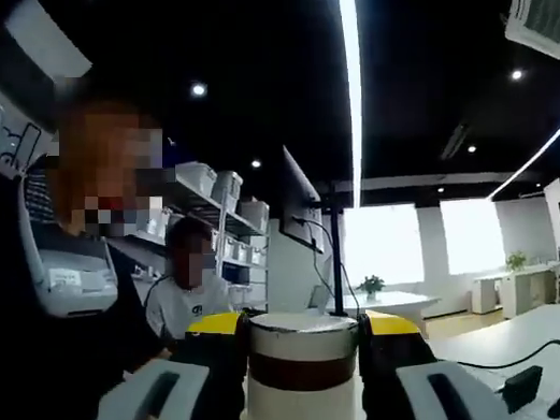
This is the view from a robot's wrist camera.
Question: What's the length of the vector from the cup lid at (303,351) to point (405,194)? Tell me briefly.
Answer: Best guess: 5.24 m.

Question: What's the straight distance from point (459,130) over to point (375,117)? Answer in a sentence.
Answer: It comes to 1.40 m.

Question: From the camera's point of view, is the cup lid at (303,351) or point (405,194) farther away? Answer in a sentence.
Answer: Point (405,194) is the more distant one.

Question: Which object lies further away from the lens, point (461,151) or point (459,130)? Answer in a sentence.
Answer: Point (461,151) sits farther back.

